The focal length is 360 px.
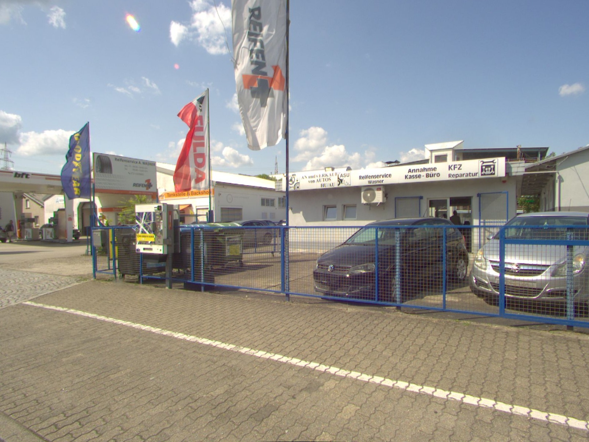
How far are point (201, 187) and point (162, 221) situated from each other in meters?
5.71

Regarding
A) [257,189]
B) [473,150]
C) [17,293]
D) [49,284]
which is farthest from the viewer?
[473,150]

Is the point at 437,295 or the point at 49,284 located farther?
the point at 49,284

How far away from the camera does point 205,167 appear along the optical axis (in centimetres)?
1308

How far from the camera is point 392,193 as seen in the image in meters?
14.7

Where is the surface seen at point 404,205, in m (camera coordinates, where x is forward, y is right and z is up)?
(14.49, 4.44, 0.58)

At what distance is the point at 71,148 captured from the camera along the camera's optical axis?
16416mm

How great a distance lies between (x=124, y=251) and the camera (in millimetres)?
8884

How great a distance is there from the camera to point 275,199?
37554mm

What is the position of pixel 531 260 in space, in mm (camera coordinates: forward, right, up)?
(5125, 3408, -546)

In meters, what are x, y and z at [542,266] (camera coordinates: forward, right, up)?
(5.08, 3.53, -0.63)

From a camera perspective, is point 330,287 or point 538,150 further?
point 538,150

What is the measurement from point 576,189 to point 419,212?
20754 millimetres

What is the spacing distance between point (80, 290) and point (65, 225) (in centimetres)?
2534

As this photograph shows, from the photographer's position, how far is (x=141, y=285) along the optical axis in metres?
8.27

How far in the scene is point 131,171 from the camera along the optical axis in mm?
10447

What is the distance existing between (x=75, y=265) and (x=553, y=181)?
36.6m

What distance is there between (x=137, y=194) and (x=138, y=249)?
311 centimetres

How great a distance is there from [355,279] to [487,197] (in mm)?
9474

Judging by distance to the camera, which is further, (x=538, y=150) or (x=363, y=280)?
(x=538, y=150)

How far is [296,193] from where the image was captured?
56.5ft

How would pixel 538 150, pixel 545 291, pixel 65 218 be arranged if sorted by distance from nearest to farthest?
1. pixel 545 291
2. pixel 65 218
3. pixel 538 150

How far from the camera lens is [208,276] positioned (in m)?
7.83
